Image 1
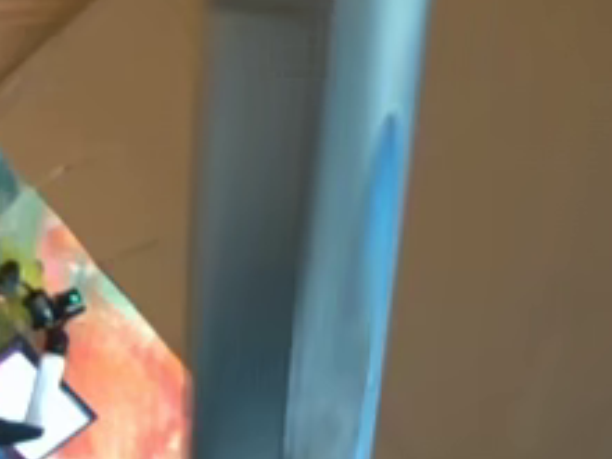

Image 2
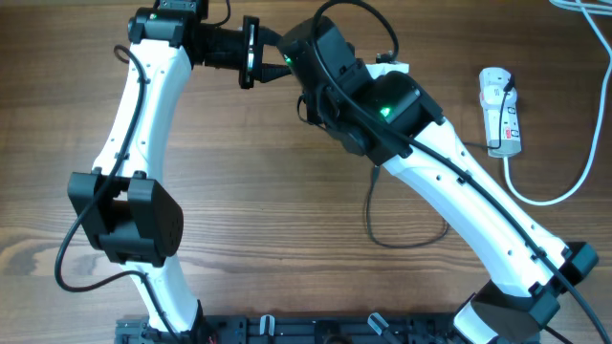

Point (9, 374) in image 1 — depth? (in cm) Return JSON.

{"answer_cm": 253.4}

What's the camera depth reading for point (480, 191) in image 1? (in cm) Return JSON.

{"answer_cm": 88.8}

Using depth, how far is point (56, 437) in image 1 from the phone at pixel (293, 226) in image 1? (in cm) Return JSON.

{"answer_cm": 276.8}

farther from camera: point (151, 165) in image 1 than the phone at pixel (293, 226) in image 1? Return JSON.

{"answer": true}

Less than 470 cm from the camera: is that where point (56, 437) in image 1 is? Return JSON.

{"answer": true}

